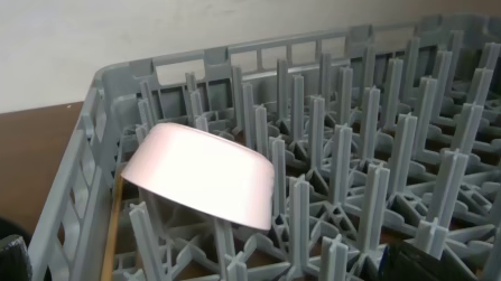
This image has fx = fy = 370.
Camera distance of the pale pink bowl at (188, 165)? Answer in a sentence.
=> The pale pink bowl at (188, 165) sits about 237 mm away.
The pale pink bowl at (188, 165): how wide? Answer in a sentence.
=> I'd say 51 mm.
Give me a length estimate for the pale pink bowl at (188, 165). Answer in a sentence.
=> I make the pale pink bowl at (188, 165) about 100 mm.
